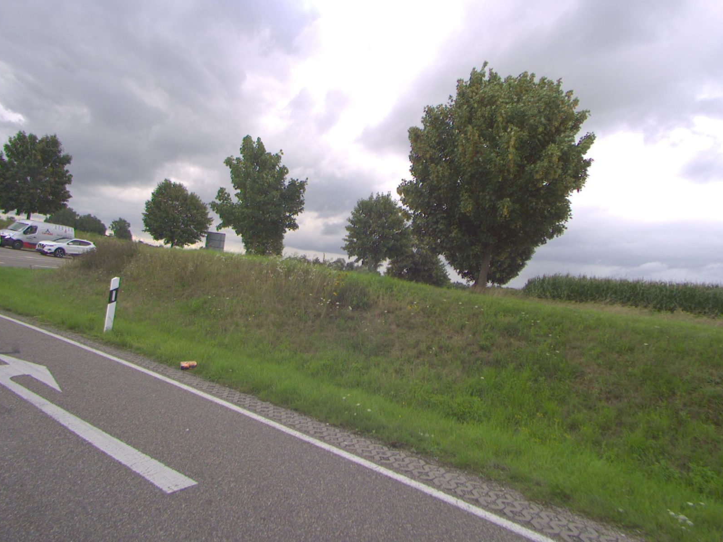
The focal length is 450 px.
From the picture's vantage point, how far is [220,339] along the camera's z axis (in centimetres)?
899

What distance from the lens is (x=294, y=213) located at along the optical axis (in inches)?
874

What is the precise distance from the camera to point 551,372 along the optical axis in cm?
647

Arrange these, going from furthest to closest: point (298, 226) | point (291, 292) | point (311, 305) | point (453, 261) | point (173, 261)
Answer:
point (453, 261) → point (298, 226) → point (173, 261) → point (291, 292) → point (311, 305)

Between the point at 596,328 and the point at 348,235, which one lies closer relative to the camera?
the point at 596,328

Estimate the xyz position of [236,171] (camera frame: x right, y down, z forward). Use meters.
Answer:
(-5.96, -4.54, 21.24)

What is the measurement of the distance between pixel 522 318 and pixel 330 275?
166 inches

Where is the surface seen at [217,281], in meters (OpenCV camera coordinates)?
(-3.95, 0.28, 12.14)

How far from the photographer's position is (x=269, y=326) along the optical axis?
957 cm

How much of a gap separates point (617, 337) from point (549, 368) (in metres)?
1.24

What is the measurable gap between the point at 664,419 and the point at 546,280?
976 inches

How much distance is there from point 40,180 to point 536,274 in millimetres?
46788

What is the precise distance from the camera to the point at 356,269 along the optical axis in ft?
41.2

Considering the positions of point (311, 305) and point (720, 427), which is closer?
point (720, 427)

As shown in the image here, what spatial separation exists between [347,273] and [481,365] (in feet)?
17.4

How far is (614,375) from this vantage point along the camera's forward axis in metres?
6.14

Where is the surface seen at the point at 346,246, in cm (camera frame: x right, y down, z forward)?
(-149, -231, 4459)

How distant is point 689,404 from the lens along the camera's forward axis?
546cm

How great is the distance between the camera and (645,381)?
19.5ft

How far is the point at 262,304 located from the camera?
10626mm

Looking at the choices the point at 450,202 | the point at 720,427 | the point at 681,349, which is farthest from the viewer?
the point at 450,202

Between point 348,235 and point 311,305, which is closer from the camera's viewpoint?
point 311,305

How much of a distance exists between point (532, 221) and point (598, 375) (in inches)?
448
